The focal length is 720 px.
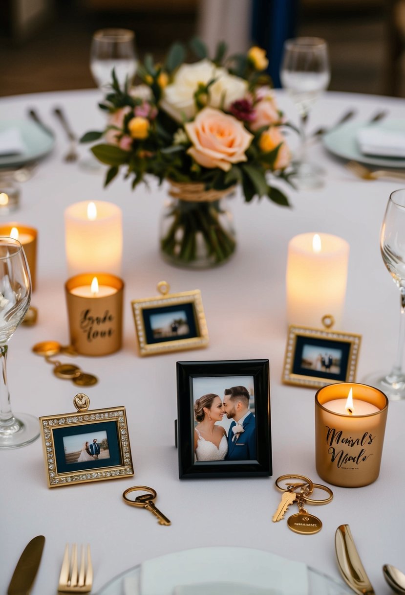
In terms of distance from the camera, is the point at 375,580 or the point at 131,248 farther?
the point at 131,248

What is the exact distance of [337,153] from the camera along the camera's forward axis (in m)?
1.72

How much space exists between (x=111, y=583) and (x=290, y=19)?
366cm

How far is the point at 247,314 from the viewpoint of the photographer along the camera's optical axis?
3.89 ft

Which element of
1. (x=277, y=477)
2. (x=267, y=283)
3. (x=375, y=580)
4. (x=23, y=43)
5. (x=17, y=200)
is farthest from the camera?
(x=23, y=43)

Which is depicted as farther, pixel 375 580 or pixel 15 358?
pixel 15 358

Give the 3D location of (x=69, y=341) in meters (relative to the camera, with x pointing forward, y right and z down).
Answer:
(1.10, -0.20, 0.07)

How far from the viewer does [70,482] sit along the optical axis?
2.65 ft

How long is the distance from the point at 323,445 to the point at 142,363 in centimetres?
34

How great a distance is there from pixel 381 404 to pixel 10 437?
45 cm

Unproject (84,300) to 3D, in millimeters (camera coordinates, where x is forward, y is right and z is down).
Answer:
(1036, -170, 5)

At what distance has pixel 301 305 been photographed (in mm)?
1120

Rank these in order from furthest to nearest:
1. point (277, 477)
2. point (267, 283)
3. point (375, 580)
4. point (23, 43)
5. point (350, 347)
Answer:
point (23, 43)
point (267, 283)
point (350, 347)
point (277, 477)
point (375, 580)

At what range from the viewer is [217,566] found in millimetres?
665

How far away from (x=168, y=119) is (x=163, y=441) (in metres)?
0.59

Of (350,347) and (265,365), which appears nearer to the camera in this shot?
(265,365)

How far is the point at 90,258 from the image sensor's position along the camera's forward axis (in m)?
1.22

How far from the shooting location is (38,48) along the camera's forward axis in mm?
5844

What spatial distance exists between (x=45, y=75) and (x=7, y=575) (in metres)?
5.08

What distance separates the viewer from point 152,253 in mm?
1379

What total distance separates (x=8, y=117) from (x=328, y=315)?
4.05 ft

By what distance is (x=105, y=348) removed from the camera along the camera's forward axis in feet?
3.51

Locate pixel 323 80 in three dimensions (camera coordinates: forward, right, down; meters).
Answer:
(1.68, 0.28, -0.50)
